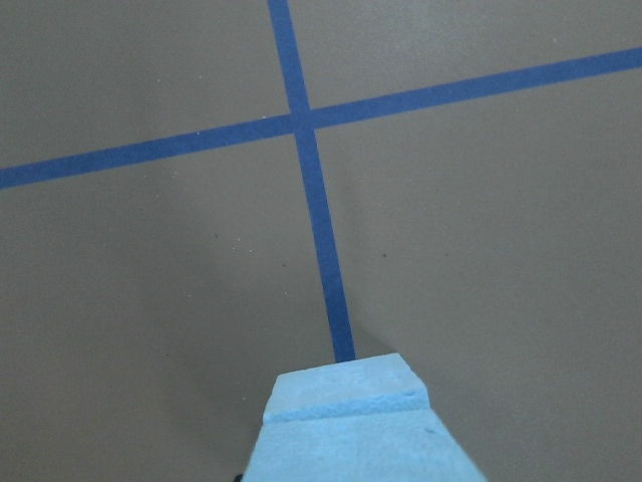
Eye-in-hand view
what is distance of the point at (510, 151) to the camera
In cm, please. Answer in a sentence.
In camera coordinates, the point at (510, 151) has a depth of 23 cm.
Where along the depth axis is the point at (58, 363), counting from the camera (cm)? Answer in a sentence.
Along the camera's viewing axis, the point at (58, 363) is 23 cm out.
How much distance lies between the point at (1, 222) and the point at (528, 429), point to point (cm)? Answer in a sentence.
The straight-line distance between the point at (1, 222) and the point at (528, 429) is 27 cm.
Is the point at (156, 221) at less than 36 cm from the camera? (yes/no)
yes
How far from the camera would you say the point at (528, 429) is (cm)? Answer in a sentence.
In this image, the depth of the point at (528, 429) is roughly 22 cm.
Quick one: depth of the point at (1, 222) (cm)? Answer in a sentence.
The point at (1, 222) sits 23 cm from the camera.
